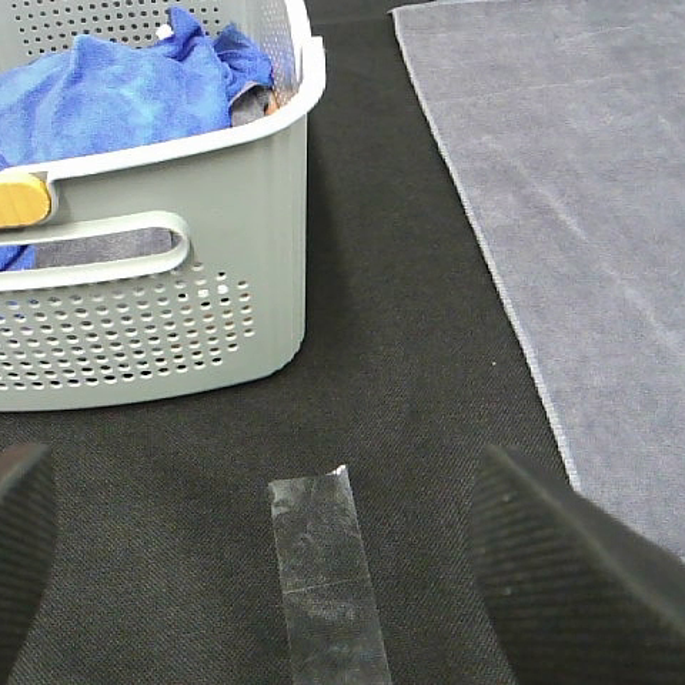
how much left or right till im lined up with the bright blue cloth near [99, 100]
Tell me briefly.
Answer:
Looks like 108 millimetres left.
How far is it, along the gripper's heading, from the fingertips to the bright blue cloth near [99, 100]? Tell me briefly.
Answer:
Still 403 millimetres.
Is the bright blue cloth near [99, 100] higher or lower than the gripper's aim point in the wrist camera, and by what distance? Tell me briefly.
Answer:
Target offset 36 millimetres up.
